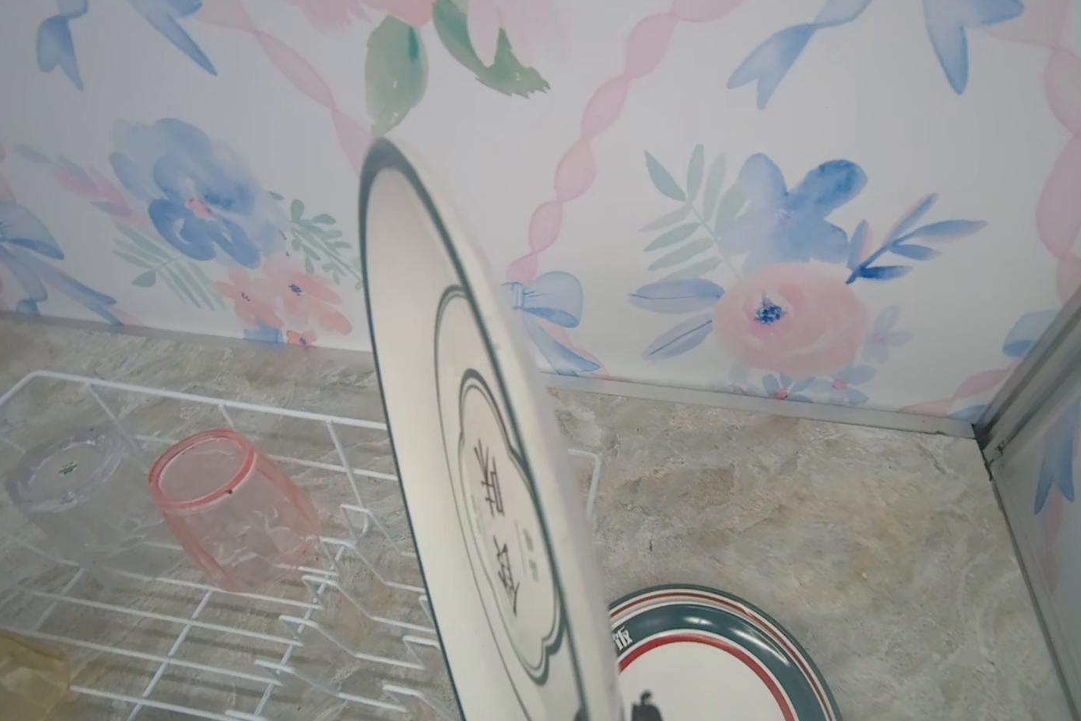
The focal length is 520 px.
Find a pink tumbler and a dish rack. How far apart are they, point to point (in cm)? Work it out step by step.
Pink tumbler: at (245, 525), depth ≈ 36.8 cm
Dish rack: at (287, 688), depth ≈ 38.1 cm
Difference in the image plane ≈ 11.5 cm
Depth difference = 38.1 - 36.8 = 1.3 cm
Total distance = sqrt(difference in the image plane^2 + depth difference^2) = sqrt(11.5^2 + 1.3^2) = 11.6 cm
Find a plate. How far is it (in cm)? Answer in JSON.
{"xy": [501, 529], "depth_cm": 16.1}
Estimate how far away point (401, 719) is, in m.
0.369
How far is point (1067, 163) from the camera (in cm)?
37.7
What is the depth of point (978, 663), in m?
0.393
